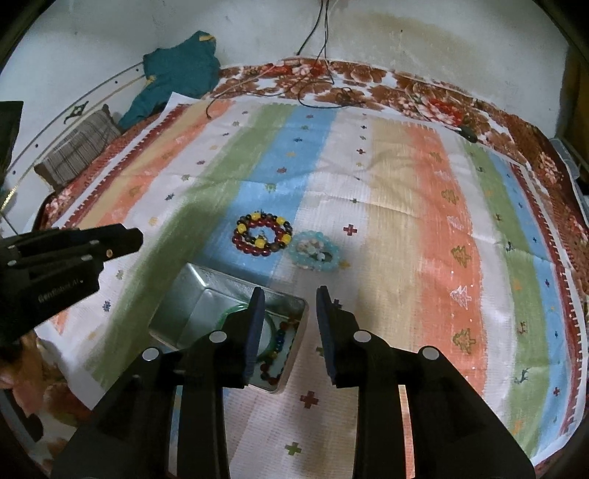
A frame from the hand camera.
Question: How far is point <219, 261> from where the picture was taken in mm? A rough figure will do.
Answer: Measured from the camera, point <219, 261> is 306 mm away.

Question: In this picture, how far from the camera is point <247, 154> in mm? A rough figure will do.
Answer: The camera depth at point <247, 154> is 455 mm.

Question: Is point <163, 340> further away from the camera than point <185, 315>? (Y/N)
Answer: N

Question: Does point <432, 317> appear deeper in the image than point <263, 115>? (Y/N)
Answer: N

